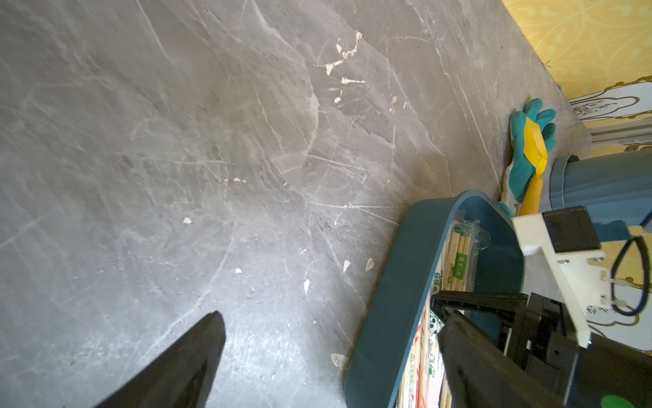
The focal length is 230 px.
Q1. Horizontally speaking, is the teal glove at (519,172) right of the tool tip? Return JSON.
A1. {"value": true}

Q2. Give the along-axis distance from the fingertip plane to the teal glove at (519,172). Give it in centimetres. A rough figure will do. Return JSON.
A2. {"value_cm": 28}

